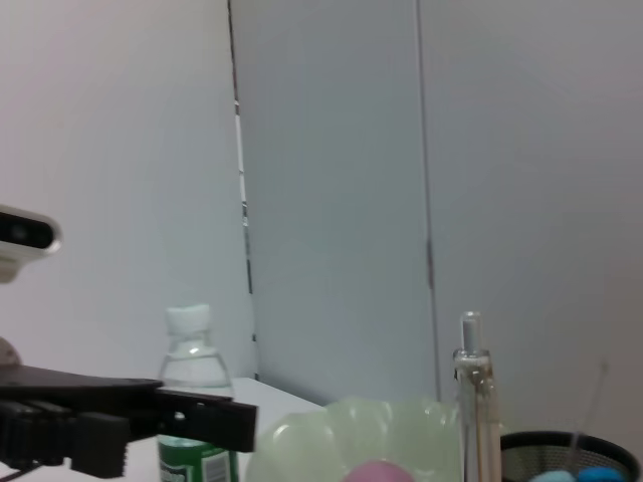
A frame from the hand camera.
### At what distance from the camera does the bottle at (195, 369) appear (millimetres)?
Approximately 450 mm.

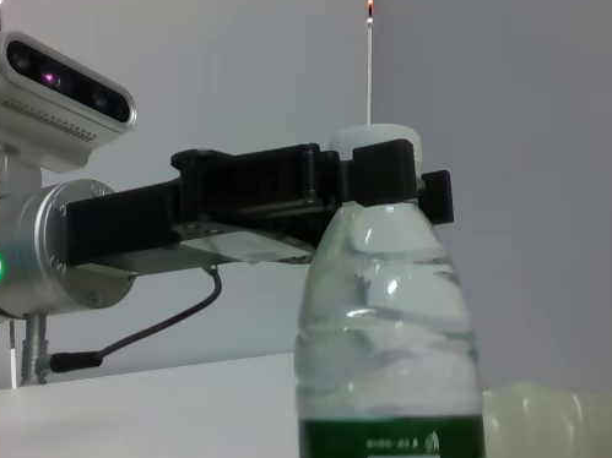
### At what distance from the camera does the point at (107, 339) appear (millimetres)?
Approximately 778 mm.

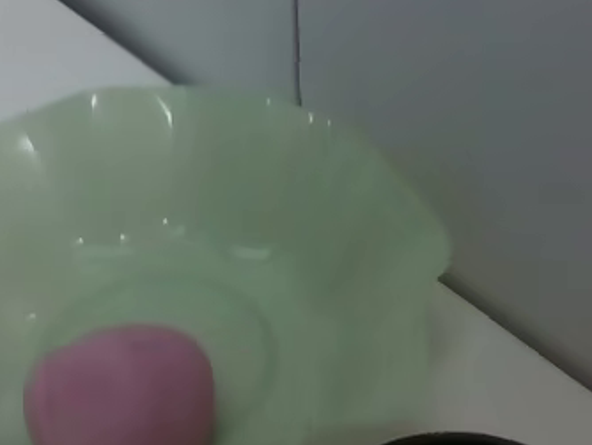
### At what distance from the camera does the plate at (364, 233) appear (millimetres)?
Approximately 418 mm.

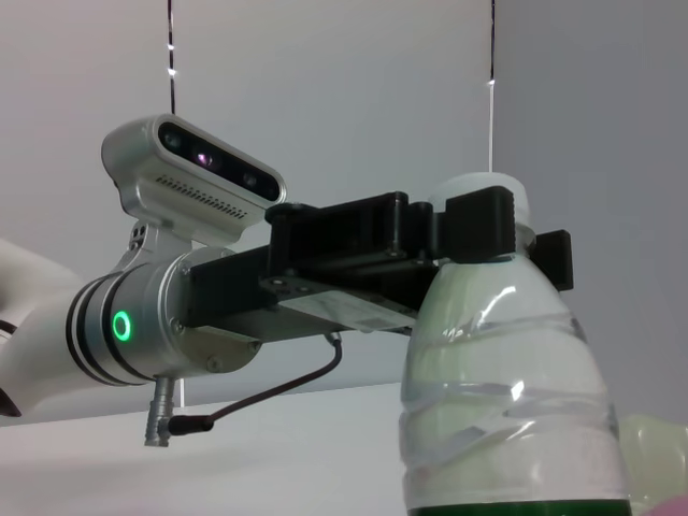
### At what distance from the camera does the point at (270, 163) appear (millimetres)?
Approximately 770 mm.

